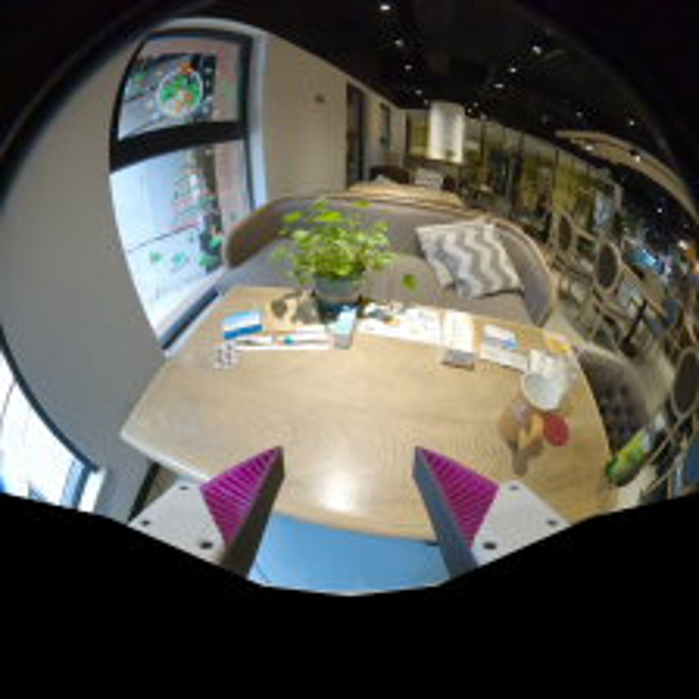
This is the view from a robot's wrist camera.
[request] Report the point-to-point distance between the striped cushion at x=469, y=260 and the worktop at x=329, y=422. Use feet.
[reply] around 3.8 feet
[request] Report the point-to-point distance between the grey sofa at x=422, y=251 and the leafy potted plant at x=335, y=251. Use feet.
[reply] around 3.3 feet
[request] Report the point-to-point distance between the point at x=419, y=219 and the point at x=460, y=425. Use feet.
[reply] around 4.4 feet
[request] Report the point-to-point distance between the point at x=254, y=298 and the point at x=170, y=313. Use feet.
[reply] around 2.5 feet
